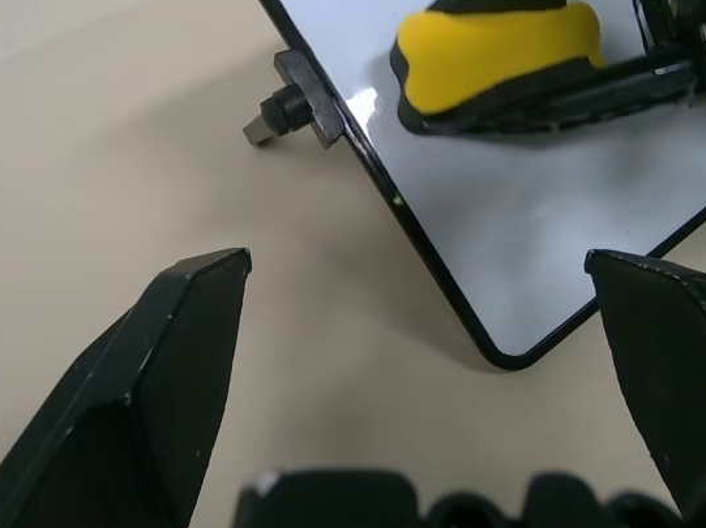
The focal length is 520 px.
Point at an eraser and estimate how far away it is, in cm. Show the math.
Location: (497, 43)
Endpoints: (407, 67), (600, 33)
Apparent span = √((600 - 407)² + (67 - 33)²) = 196 px
Real span ≈ 6.1 cm
Depth = focal length × real span / apparent span = 520 × 6.1 / 196 = 16.2 cm
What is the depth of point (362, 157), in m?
0.15
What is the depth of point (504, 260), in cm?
15.7
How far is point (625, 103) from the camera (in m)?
0.15
